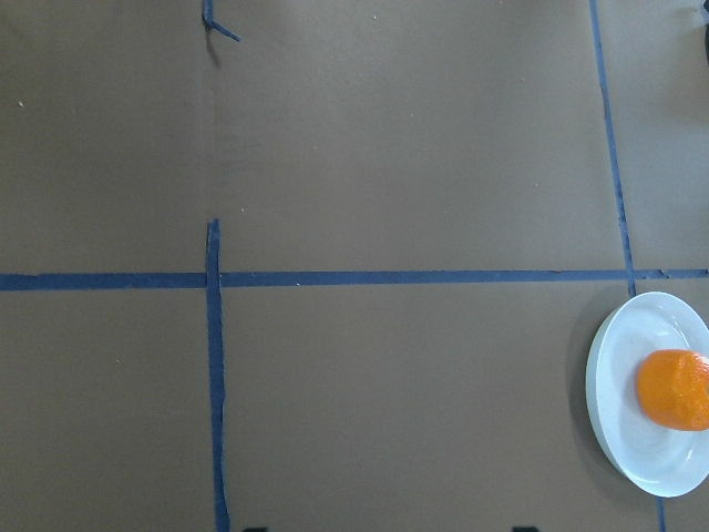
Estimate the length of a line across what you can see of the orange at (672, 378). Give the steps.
True size ≈ 7.1 cm
Edges: (672, 349), (672, 428)
Size in the image = 428 − 349 = 79 px
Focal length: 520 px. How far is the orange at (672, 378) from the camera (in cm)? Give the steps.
Distance from the camera = focal length × true size / size in the image = 520 × 7.1 / 79 = 46.7 cm
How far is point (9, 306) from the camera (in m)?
0.283
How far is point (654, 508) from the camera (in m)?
0.474
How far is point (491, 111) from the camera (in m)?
0.454
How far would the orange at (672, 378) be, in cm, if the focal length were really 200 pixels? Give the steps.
Distance from the camera = focal length × true size / size in the image = 200 × 7.1 / 79 = 18.0 cm
